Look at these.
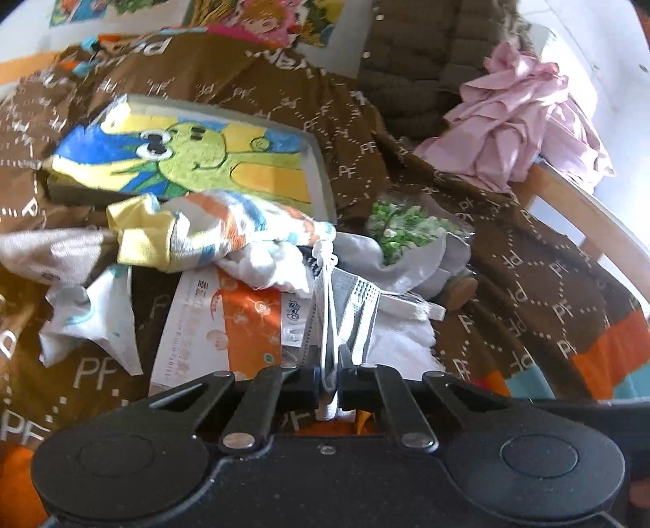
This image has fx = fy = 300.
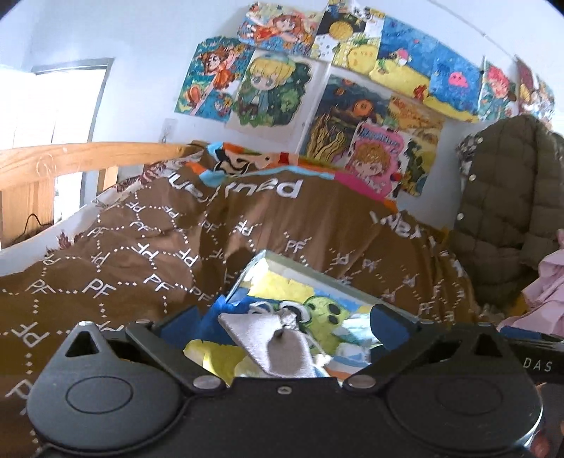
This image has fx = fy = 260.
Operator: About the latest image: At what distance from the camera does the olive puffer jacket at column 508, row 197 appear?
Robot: 570 mm
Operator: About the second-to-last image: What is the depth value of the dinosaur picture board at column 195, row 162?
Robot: 367 mm
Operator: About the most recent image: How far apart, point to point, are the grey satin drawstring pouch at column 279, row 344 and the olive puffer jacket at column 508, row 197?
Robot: 776 mm
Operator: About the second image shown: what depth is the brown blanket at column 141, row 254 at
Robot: 316 mm
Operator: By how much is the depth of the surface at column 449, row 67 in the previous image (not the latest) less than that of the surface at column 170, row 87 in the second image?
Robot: 329 mm
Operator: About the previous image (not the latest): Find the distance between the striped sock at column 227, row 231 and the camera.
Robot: 183 mm
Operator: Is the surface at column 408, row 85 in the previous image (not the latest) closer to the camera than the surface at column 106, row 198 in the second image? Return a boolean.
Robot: false
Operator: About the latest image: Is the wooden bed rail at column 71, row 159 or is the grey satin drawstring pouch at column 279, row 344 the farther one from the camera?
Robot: the wooden bed rail
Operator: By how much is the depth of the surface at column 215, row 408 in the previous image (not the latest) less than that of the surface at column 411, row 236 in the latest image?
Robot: 527 mm
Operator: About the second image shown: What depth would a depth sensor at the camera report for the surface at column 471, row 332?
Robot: 77 mm
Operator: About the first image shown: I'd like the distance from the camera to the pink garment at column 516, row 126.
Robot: 443 mm
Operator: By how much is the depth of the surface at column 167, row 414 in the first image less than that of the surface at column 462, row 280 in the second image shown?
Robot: 514 mm
